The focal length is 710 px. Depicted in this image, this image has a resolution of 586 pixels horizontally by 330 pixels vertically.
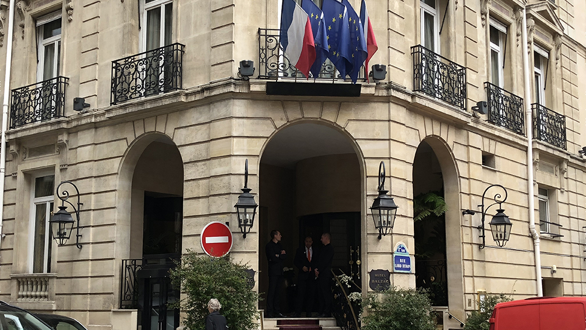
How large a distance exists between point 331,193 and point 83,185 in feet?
20.3

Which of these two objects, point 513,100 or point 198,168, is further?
point 513,100

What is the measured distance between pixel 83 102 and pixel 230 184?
494cm

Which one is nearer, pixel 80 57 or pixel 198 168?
pixel 198 168

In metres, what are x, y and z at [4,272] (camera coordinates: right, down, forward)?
(-7.26, 2.70, 17.86)

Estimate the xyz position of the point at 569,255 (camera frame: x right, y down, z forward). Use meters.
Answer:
(7.99, 2.62, 20.47)

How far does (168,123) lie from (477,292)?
25.9ft

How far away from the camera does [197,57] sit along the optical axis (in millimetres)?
14891

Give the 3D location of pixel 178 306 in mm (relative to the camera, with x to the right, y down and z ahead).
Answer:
(-2126, 2625, 13172)

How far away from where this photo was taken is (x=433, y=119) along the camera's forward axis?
51.8 ft

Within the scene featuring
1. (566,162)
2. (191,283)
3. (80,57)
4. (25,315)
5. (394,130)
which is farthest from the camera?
(566,162)

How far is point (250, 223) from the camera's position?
13547 millimetres

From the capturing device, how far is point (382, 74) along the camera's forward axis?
1443 centimetres

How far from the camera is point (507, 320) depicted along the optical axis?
35.5ft

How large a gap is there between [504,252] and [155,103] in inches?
358

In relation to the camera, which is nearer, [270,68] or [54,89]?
[270,68]

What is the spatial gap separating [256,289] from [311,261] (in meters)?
2.98

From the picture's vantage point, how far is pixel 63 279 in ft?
53.6

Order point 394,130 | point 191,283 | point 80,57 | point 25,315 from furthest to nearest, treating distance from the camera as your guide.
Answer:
point 80,57 → point 394,130 → point 191,283 → point 25,315

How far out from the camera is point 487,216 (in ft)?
56.0

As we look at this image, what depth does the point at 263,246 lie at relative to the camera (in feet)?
64.6

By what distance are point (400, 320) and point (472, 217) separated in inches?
181

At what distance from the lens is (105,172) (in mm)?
16094
